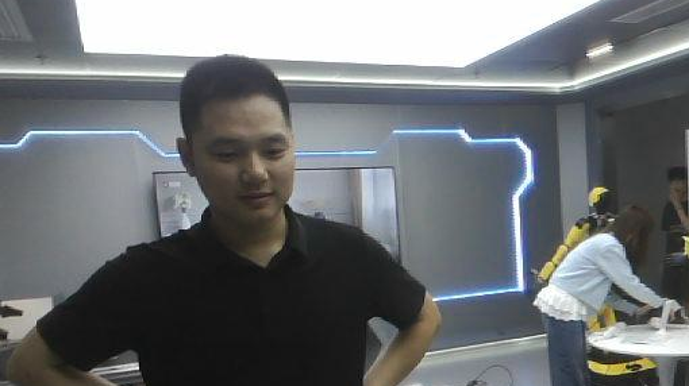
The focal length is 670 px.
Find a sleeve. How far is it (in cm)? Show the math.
Pixel: (91, 325)
Opposite edges: (61, 356), (136, 291)
Span in the image = sqrt((136 - 61)^2 + (356 - 291)^2) = 99 px
True span: about 13.4 cm
Depth = focal length * true span / span in the image = 670 * 13.4 / 99 = 90.7 cm
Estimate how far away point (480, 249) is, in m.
5.76
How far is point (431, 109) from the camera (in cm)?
545.2
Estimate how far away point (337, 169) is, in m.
5.13
